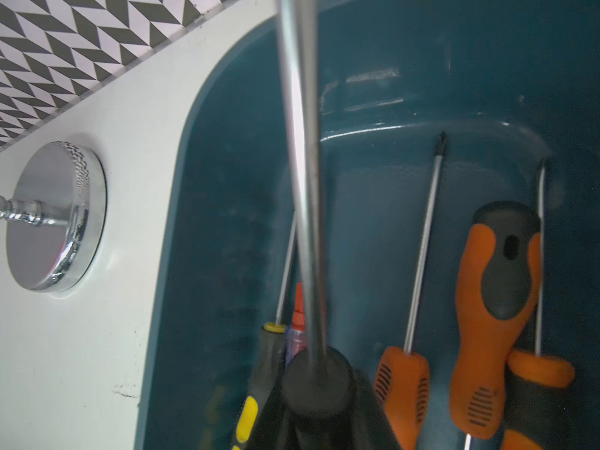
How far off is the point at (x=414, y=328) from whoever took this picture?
It's about 11.9 cm away.

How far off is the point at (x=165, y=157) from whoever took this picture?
It's about 22.9 cm away.

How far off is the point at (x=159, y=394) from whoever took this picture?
It's about 10.0 cm away.

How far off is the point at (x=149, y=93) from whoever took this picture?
It's about 25.4 cm away.

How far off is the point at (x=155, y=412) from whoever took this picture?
It's about 9.9 cm away.

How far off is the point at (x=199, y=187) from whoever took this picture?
It's about 11.1 cm away.

